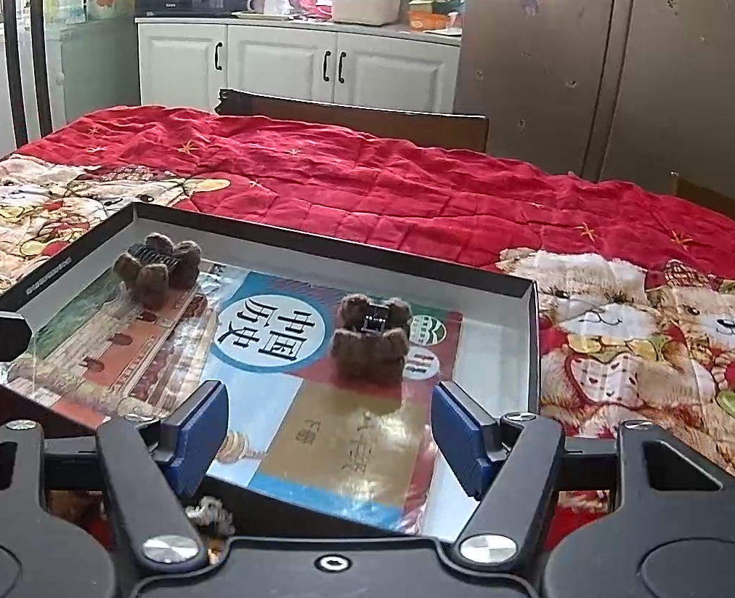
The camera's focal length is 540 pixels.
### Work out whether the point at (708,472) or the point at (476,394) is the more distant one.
The point at (476,394)

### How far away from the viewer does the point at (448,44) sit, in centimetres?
About 166.2 centimeters

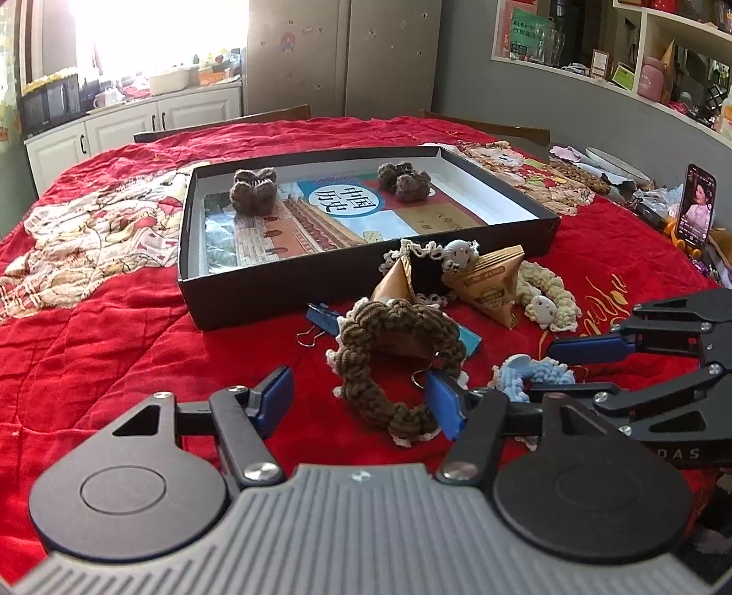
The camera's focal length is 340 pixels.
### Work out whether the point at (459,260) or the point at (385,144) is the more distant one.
The point at (385,144)

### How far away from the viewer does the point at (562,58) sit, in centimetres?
About 96.7 centimeters

